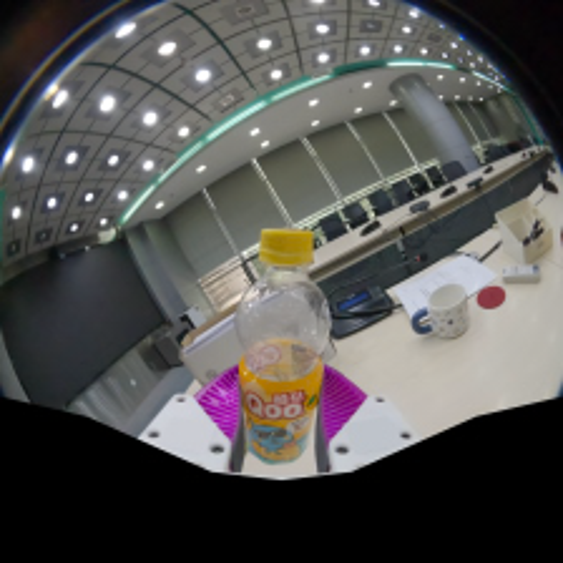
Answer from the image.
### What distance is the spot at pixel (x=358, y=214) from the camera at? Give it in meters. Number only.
4.63

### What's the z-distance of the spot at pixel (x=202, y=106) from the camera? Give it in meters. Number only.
1.89

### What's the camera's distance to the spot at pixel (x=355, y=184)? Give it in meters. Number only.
4.82

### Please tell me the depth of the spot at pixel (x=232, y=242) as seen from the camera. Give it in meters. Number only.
5.09

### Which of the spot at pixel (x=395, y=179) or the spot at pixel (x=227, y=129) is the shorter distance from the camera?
spot at pixel (x=227, y=129)

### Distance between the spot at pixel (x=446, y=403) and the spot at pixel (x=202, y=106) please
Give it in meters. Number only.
3.10

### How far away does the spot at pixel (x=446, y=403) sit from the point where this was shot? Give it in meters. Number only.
0.22

